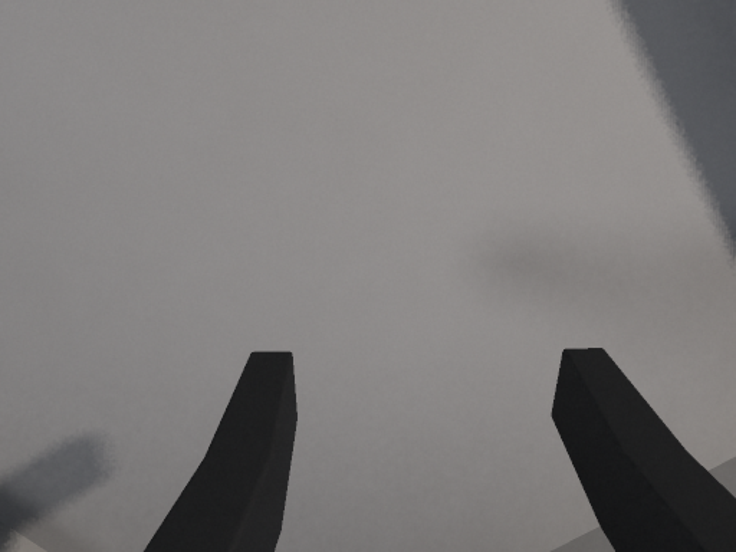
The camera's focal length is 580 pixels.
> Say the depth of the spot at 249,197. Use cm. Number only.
14.5
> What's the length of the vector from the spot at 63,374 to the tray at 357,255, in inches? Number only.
3.6
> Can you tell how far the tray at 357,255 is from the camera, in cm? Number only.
15.4
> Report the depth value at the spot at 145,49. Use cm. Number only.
12.8
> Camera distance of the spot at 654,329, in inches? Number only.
6.7
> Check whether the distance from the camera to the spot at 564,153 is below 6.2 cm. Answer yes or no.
No
